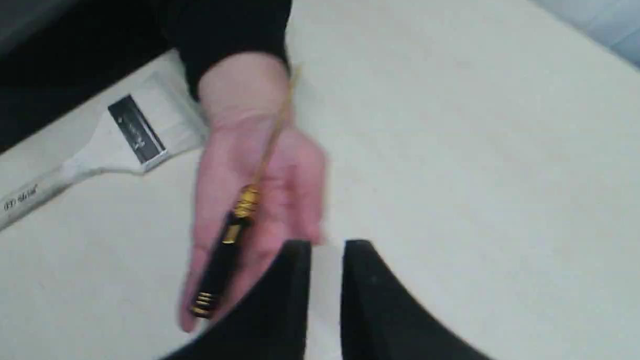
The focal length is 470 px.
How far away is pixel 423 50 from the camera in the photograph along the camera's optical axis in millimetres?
495

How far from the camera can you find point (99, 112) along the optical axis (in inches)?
19.47

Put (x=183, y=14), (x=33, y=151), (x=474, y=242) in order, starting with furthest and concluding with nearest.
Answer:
1. (x=33, y=151)
2. (x=474, y=242)
3. (x=183, y=14)

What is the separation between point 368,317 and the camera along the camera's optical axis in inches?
3.18

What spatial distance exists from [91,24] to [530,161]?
43.5 cm

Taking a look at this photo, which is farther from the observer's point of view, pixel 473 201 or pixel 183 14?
pixel 473 201

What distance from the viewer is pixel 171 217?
43.2cm

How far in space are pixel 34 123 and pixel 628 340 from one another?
1.864 ft

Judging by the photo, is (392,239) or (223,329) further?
(392,239)

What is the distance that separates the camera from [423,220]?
0.409 meters

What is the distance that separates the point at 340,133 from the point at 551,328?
0.792ft

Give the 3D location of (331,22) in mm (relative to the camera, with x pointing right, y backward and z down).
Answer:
(12, -524, -177)

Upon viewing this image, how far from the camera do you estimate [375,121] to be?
1.508 feet

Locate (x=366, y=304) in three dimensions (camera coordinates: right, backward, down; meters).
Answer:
(0.008, -0.085, 0.022)

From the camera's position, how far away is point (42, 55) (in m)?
0.447

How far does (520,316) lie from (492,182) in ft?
0.381

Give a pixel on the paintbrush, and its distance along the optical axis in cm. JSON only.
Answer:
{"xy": [96, 151], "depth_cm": 47.2}

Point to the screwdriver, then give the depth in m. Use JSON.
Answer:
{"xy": [222, 261], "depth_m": 0.212}

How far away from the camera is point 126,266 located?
0.415m
